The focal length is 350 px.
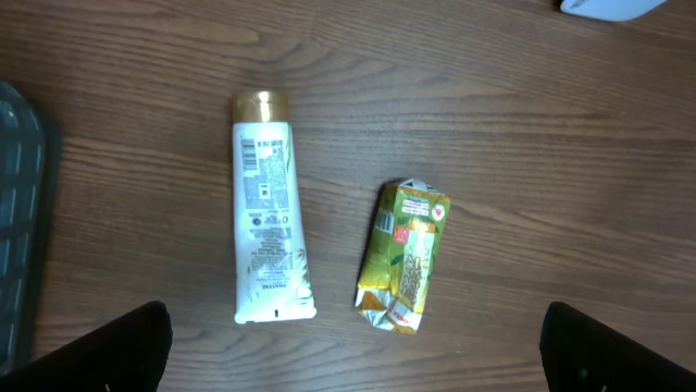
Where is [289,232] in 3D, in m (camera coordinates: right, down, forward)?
(-0.052, 0.031, 0.312)

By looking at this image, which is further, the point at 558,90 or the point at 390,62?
the point at 558,90

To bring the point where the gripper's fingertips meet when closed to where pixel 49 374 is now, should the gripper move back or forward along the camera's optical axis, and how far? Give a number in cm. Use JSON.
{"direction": "back", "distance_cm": 3.4}

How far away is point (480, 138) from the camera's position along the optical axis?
14.26 inches

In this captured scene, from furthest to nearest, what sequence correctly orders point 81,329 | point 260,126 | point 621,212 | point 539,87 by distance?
point 621,212
point 539,87
point 81,329
point 260,126

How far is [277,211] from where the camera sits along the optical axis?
305 mm

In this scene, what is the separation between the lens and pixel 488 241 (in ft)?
1.228

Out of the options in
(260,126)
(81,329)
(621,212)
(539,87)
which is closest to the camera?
(260,126)

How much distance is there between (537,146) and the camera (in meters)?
0.373

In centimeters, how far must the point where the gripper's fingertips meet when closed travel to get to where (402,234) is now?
22.3

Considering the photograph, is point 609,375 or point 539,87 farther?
point 539,87

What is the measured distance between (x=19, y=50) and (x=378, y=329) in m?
0.409

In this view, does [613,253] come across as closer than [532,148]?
No

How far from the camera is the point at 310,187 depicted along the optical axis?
34.1 cm

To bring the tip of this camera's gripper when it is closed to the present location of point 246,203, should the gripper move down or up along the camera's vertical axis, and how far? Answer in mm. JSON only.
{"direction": "up", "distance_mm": 29}

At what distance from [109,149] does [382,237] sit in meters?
0.257

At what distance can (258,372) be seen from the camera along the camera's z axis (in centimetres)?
35.1

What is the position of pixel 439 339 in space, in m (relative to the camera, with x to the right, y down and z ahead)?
(0.097, 0.152, 0.377)

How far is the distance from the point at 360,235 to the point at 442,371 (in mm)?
178

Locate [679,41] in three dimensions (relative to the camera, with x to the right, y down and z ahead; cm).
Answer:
(36.3, -17.1, 38.6)

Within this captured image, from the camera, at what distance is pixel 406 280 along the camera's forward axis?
0.319 meters

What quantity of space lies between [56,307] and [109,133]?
0.166 m

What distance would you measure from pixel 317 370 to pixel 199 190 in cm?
21.5

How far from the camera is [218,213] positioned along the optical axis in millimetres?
331

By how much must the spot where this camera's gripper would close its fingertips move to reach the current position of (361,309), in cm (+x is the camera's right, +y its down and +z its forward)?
(1.3, 7.7, 25.3)

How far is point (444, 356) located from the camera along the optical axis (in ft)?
1.245

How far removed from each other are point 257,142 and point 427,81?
0.585ft
